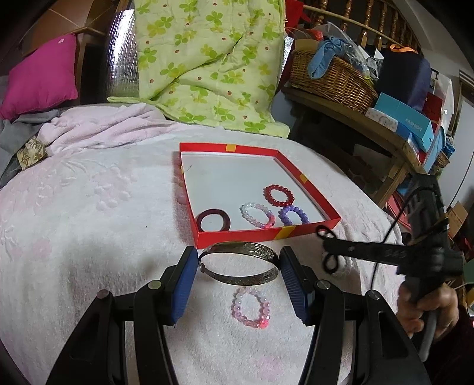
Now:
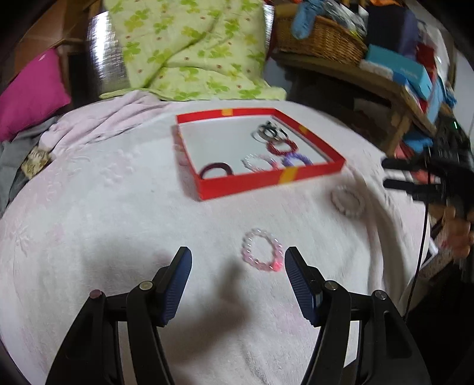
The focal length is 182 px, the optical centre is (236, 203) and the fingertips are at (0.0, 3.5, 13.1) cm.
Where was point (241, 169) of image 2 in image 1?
[239, 219]
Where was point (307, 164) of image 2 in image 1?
[302, 219]
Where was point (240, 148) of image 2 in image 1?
[239, 193]
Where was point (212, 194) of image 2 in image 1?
[208, 244]
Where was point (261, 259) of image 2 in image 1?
[249, 317]
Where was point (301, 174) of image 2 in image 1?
[296, 231]
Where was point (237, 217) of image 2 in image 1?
[231, 271]
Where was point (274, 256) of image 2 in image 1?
[261, 314]
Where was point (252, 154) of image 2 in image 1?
[251, 202]
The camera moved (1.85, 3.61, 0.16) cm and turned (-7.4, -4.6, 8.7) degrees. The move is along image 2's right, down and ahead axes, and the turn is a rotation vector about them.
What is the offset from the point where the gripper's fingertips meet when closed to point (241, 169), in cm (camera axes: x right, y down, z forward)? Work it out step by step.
Same point in image 1: (239, 219)
Lens distortion: small
With the camera's turn undone = (239, 219) rotated by (7.4, 4.6, -8.7) degrees = (254, 194)
Shift in y = 194 − 169 = 25 px
Pixels from centre = 194 − 203 = -9 px
Depth = (focal length × move down − pixels from centre × move ahead) ÷ shift = (182 × 3.61 − (-9) × 0.16) ÷ 25 = (657.02 − (-1.44)) ÷ 25 = 658.46 ÷ 25 = 26.3 cm
Right of the camera = (x − centre x) × depth ÷ focal length = (241 − 236) × 26.3 ÷ 182 = 0.7 cm
Down from the camera = (y − centre y) × depth ÷ focal length = (169 − 203) × 26.3 ÷ 182 = -4.9 cm
From the fingertips = (right, down, depth) − fingertips = (0.7, -4.9, 26.3) − (0.0, 3.5, 13.1) = (0.7, -8.4, 13.2) cm
Between the fingers? no
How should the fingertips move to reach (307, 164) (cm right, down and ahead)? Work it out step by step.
Same point in image 1: (302, 219)
Lens distortion: too large to triangulate
Depth by eye ≈ 29.4 cm
Right of the camera ≈ 12.2 cm
Down from the camera ≈ -6.8 cm
From the fingertips = (right, down, depth) − fingertips = (12.2, -6.8, 29.4) − (0.0, 3.5, 13.1) = (12.2, -10.3, 16.3) cm
Between the fingers? no
